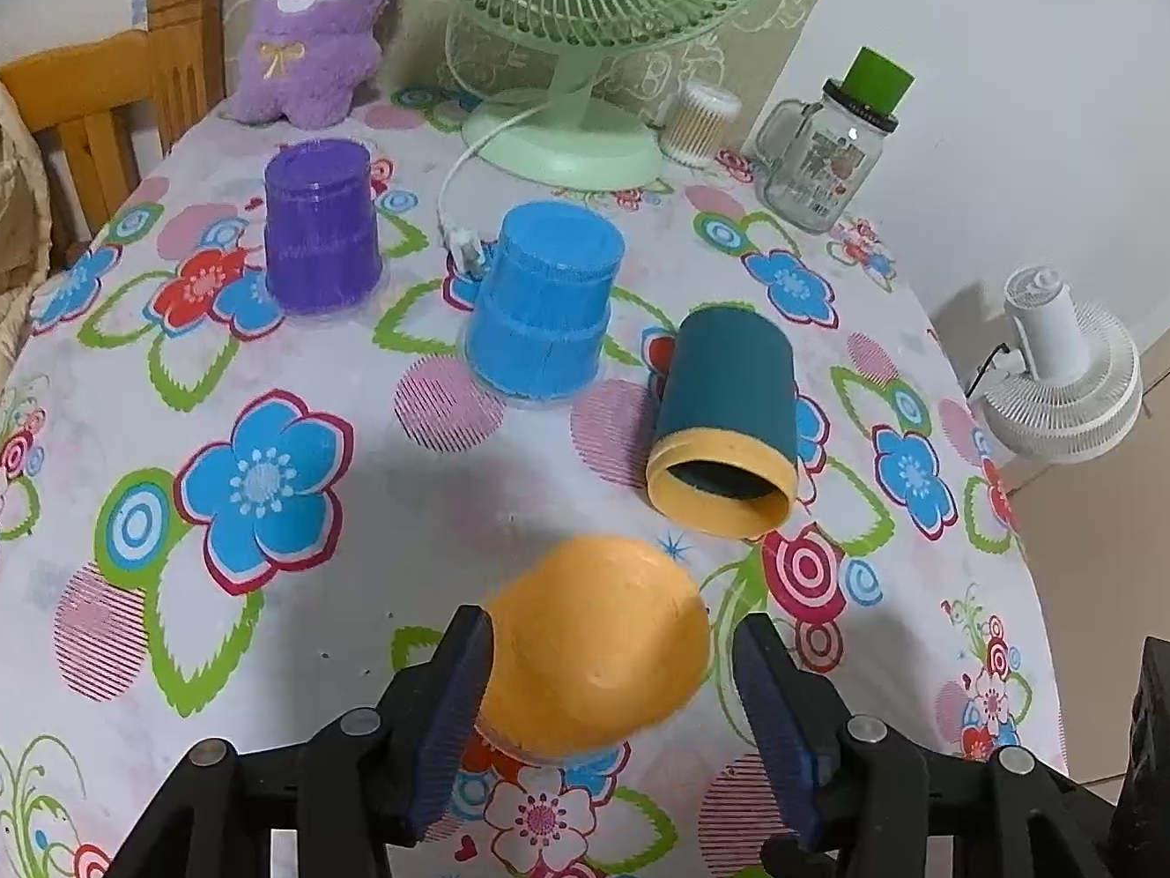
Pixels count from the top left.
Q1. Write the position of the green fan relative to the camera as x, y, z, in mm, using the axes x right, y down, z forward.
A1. [-9, -271, 237]

